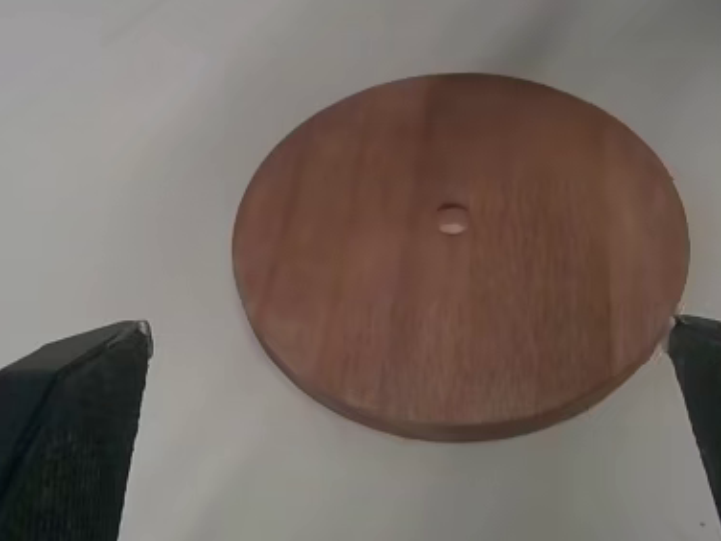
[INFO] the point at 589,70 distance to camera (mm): 281
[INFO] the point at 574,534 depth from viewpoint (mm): 178
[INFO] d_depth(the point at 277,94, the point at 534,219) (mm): 54
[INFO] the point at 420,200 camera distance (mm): 237
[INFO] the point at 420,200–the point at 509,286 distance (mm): 41
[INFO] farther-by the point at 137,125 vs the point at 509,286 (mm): 63
